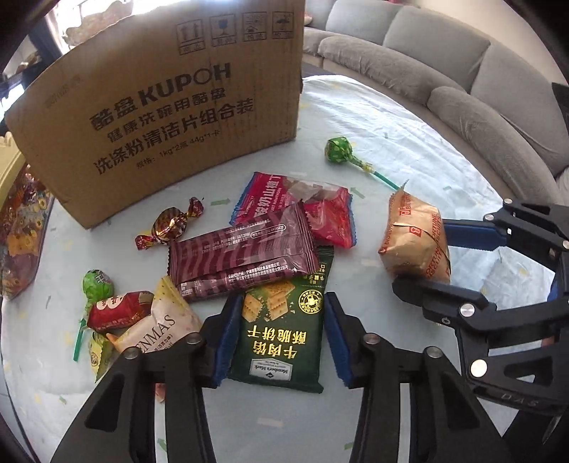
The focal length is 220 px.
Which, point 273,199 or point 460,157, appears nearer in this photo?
point 273,199

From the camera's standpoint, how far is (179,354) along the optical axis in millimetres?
66

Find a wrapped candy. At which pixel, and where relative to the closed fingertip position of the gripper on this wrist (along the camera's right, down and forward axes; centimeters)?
(170, 224), offset (-7.5, -4.6, 0.4)

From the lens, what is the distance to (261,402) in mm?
96

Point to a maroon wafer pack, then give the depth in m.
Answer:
(242, 256), 0.121 m

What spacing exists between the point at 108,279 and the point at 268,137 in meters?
0.179

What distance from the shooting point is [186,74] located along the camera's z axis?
101mm

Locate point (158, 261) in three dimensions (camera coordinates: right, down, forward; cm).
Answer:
(-8.8, 1.3, 13.7)

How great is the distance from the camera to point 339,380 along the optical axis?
10.2cm

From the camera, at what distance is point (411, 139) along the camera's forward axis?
0.220 metres

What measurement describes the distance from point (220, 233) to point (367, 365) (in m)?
0.109

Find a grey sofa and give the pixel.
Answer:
[462, 88]

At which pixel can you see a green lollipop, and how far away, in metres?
(339,151), 0.172 metres

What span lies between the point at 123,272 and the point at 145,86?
0.132m

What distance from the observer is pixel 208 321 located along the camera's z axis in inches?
3.59

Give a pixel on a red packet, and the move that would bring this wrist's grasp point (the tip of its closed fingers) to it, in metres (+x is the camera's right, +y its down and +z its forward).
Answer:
(305,203), offset (0.016, -0.061, 0.014)

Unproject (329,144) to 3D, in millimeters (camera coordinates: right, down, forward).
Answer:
(41, -86, 174)

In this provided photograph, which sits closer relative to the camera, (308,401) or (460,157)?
(308,401)

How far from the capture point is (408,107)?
2.151ft

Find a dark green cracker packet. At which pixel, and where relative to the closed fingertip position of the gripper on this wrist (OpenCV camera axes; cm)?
(281, 342), offset (0.0, 1.6, -2.8)

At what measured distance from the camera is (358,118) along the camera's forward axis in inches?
9.38

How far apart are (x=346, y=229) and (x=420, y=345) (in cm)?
9.3

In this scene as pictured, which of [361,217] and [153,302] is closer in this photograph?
[153,302]
